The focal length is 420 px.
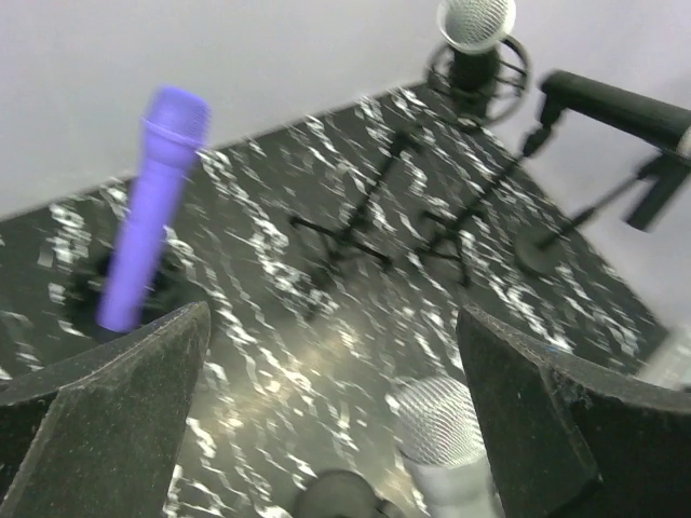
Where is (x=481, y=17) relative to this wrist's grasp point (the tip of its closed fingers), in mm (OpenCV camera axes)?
(108, -199, 159)

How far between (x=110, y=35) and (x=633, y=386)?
0.585 metres

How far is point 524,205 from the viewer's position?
2.857 feet

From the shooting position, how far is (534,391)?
93mm

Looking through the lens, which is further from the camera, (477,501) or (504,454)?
(477,501)

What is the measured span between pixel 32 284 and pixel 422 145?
716 millimetres

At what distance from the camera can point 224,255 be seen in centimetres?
64.7

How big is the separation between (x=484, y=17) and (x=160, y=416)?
1.098ft

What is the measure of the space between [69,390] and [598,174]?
96.0cm

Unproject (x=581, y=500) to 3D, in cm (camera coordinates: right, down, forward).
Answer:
(4.4, 4.3, 7.6)

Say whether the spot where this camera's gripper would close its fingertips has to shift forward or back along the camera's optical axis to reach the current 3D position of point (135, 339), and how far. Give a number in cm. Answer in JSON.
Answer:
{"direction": "back", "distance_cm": 4.4}

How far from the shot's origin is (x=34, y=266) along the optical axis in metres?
0.567

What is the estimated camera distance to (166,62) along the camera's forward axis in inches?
21.75

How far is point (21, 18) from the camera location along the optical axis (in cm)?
41.7

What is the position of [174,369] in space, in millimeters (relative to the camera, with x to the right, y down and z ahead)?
(-46, 30, 119)

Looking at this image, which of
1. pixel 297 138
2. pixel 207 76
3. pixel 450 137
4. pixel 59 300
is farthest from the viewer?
pixel 450 137

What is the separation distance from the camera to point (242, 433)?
1.781 feet

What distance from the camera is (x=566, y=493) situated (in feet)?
0.263

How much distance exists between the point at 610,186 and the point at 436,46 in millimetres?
457

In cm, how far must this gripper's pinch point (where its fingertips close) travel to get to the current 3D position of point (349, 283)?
53.4

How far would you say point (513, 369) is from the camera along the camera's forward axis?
104 mm

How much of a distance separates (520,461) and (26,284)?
0.644 m

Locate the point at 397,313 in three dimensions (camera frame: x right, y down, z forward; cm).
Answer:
(9.7, 8.2, 68.1)

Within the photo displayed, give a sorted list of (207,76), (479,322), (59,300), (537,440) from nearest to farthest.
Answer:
1. (537,440)
2. (479,322)
3. (59,300)
4. (207,76)

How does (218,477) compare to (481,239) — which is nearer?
(218,477)

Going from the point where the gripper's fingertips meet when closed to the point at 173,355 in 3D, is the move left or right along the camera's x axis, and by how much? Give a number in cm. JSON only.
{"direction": "left", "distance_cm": 4.4}

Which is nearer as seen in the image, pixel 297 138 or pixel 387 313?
pixel 387 313
